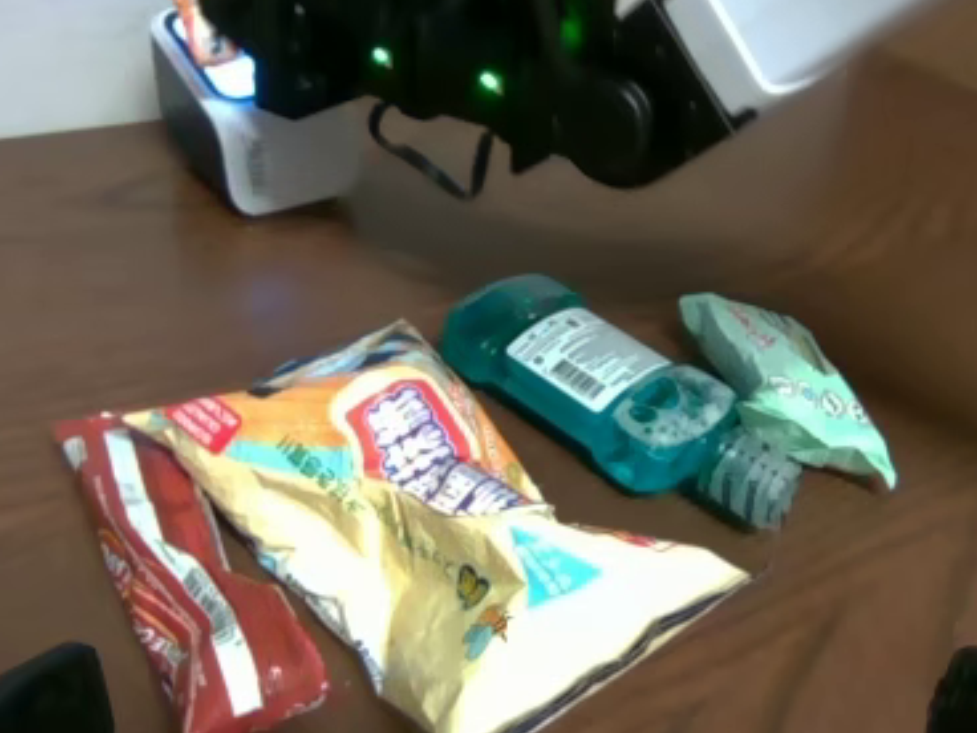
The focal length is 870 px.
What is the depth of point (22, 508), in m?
0.330
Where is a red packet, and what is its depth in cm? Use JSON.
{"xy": [232, 654], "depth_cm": 25.7}
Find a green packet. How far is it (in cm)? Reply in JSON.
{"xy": [800, 410], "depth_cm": 37.9}
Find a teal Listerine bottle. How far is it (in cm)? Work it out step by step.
Location: (633, 405)
Opposite edges: (459, 304), (787, 505)
Span in pixels = sqrt((787 - 459)^2 + (505 - 304)^2) = 385 px
Real span: about 17.3 cm
Distance from the camera = focal length * real span / span in pixels = 870 * 17.3 / 385 = 39.1 cm
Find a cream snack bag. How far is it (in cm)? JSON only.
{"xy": [497, 609], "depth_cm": 24.2}
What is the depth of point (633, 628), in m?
0.279
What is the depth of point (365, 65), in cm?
38.9
